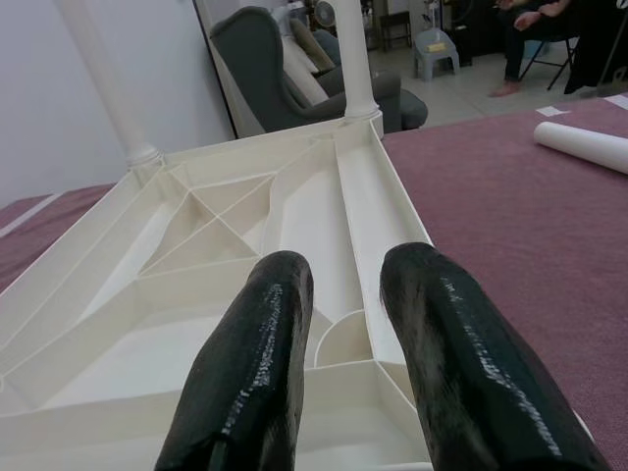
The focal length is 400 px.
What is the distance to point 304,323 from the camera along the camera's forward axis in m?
0.080

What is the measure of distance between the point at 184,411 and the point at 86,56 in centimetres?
55.7

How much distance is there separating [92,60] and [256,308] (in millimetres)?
542

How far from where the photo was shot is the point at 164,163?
496 mm

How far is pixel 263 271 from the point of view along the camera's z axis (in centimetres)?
8.4

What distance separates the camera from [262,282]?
0.254 feet

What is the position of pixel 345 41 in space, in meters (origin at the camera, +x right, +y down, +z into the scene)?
(0.032, -0.220, 0.458)

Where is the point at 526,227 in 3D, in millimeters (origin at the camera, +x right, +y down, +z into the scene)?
(175, -5, 334)

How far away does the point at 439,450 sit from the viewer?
6.8 cm

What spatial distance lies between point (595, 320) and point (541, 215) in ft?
0.424

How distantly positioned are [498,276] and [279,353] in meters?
0.265

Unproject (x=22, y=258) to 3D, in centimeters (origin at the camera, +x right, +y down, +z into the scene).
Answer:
(-34.7, 2.9, 46.6)

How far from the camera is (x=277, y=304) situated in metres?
0.070

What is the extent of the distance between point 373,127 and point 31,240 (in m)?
0.474

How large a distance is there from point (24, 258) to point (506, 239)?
51.6 centimetres

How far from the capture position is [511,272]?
28.9 cm

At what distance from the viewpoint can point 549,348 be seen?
22.7 centimetres

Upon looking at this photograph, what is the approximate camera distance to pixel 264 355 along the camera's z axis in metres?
0.060
